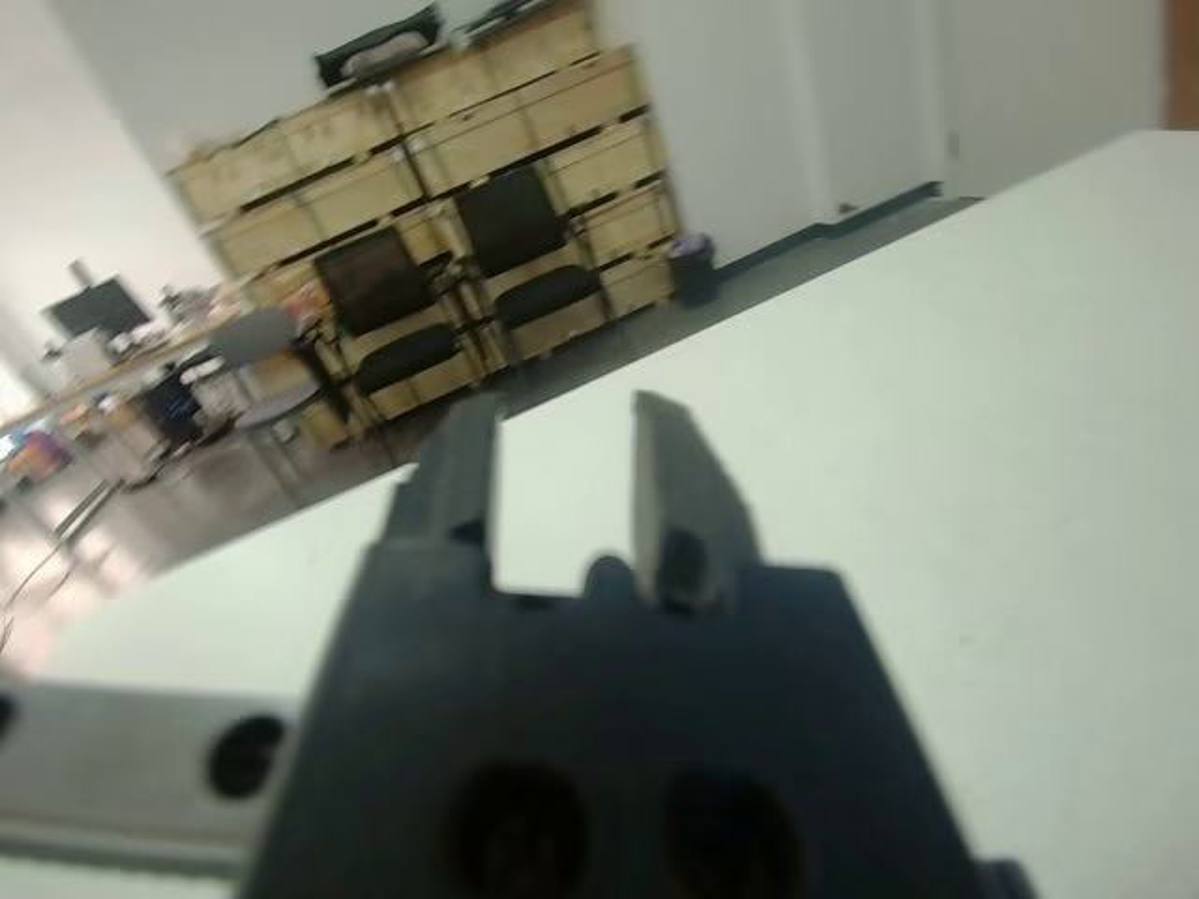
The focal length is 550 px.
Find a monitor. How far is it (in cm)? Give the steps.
Pixel: (105, 308)
Edge pixels: (63, 332), (132, 298)
Size in pixels = √((132 - 63)² + (332 - 298)²) = 77 px
True size ≈ 41.4 cm
Distance = focal length · true size / size in pixels = 550 · 41.4 / 77 = 295.7 cm
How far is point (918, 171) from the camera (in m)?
2.67
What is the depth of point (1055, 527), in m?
0.27
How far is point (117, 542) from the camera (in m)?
2.66
